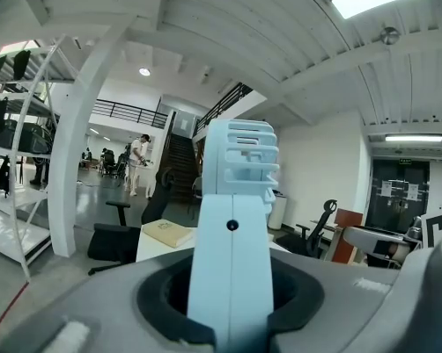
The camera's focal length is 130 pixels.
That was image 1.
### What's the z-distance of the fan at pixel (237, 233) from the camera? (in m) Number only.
0.08

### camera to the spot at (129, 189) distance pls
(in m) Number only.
3.25

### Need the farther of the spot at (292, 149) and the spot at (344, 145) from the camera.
spot at (292, 149)

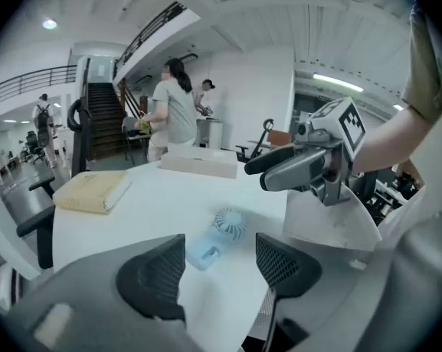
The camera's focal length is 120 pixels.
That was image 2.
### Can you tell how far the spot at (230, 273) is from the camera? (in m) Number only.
0.15

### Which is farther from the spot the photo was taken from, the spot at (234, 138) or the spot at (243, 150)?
spot at (234, 138)

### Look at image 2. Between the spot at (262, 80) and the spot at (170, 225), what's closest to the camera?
spot at (170, 225)

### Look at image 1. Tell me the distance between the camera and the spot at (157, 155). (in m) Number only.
2.91

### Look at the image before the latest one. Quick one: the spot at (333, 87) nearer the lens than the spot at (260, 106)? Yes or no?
yes

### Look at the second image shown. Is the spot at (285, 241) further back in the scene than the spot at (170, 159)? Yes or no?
no

